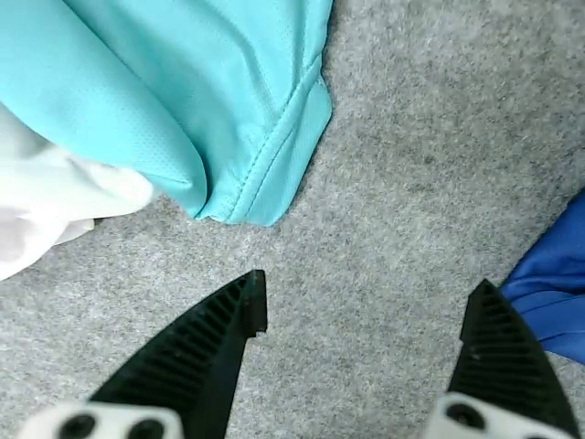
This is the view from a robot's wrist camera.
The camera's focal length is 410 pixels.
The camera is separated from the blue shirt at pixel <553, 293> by 190 mm.
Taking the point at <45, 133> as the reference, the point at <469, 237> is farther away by 63 mm.
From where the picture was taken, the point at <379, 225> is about 204 mm away.
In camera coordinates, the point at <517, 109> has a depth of 182 mm.
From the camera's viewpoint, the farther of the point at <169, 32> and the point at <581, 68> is the point at <581, 68>.
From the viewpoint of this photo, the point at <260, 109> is 161 mm away.
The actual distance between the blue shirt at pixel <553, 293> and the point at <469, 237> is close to 43 mm.
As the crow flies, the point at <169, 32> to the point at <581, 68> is 169 mm.
